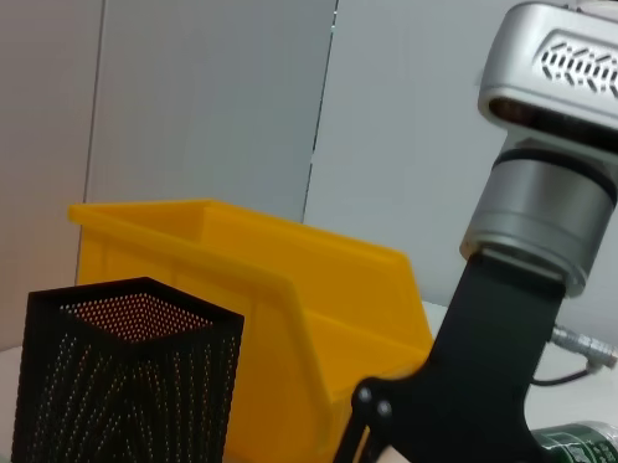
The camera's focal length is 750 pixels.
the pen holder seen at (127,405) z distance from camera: 312 millimeters
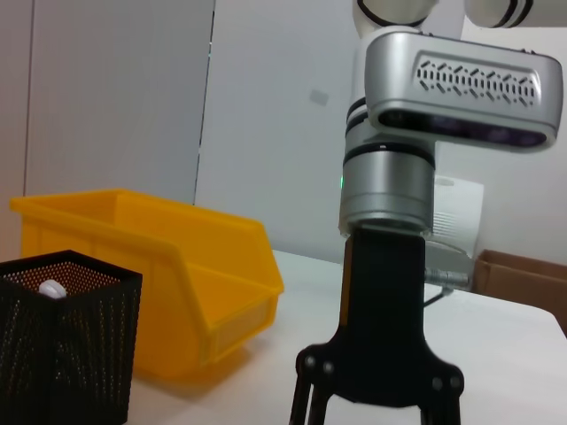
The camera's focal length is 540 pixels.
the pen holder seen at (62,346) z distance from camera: 317 millimeters
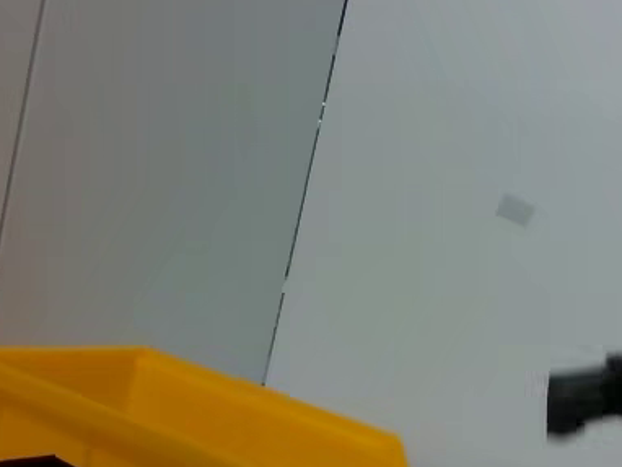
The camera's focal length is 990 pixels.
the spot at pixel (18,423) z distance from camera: 471 millimeters
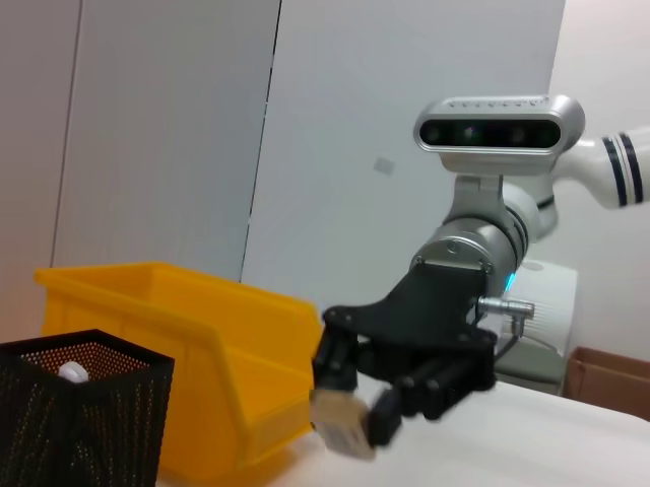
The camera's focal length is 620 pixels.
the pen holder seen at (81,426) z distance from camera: 321 millimeters
